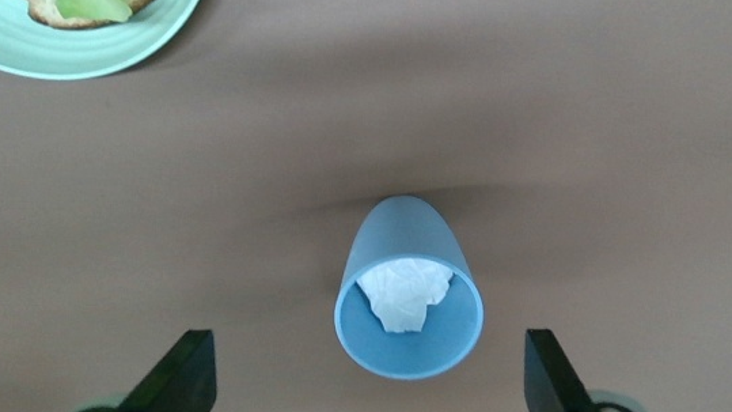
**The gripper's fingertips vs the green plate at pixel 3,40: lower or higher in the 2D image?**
The gripper's fingertips are lower in the 2D image.

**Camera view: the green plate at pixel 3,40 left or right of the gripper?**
Relative to the end effector, the green plate at pixel 3,40 falls on the left.

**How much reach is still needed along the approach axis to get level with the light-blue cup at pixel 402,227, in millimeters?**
Ignoring sideways offset, the light-blue cup at pixel 402,227 is ahead of the fingertips along the approach axis by 141 mm.

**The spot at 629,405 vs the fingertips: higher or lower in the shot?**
The spot at 629,405 is lower in the shot.

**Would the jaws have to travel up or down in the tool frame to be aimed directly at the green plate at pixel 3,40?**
To aim directly at the green plate at pixel 3,40, the end effector must shift, in its own frame, up.

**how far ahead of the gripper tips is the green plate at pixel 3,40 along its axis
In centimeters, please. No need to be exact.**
For the fingertips to be even with the green plate at pixel 3,40, the arm must advance 15 cm.

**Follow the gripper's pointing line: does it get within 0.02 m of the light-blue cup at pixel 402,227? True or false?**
True

